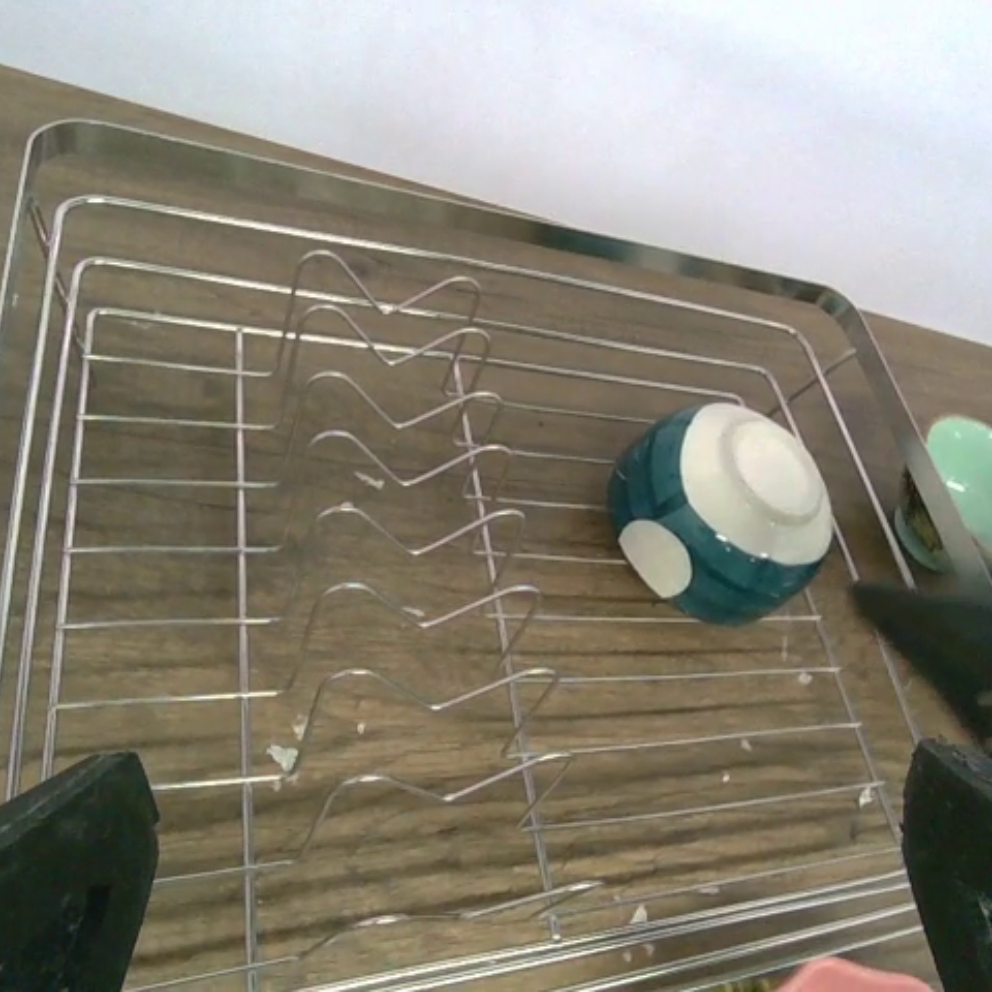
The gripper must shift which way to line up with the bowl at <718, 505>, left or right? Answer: Right
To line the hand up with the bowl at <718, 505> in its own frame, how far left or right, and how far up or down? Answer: Right: 89 mm and down: 86 mm
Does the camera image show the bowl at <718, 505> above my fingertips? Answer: Yes
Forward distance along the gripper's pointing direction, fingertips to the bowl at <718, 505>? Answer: 265 mm
